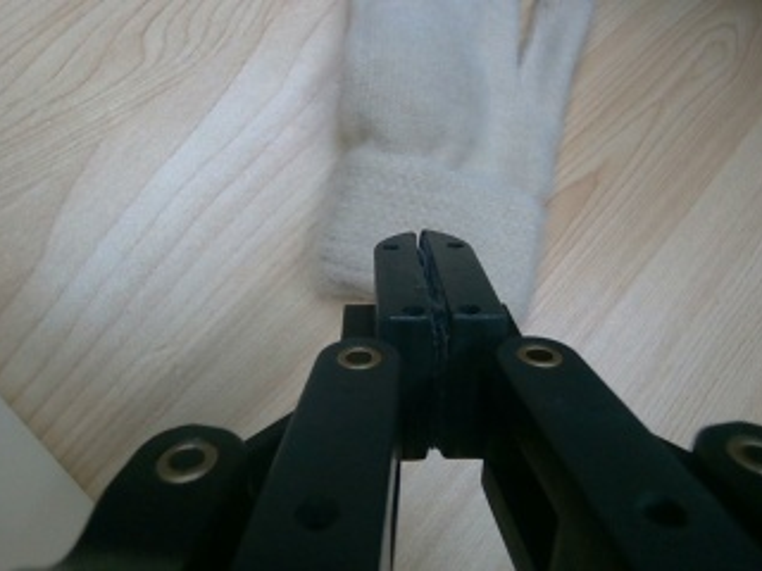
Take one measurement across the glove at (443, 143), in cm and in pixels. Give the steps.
Actual size ≈ 8.3 cm
Edge pixels: (341, 131), (554, 158)
Apparent size = √((554 - 341)² + (158 - 131)²) = 215 px
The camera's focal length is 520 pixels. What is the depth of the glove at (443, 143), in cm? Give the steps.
Depth = focal length · actual size / apparent size = 520 · 8.3 / 215 = 20.1 cm
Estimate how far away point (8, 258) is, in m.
0.164
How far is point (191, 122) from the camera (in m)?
0.187
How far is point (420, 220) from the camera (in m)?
0.182
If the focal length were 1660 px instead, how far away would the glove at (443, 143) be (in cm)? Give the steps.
Depth = focal length · actual size / apparent size = 1660 · 8.3 / 215 = 64.1 cm
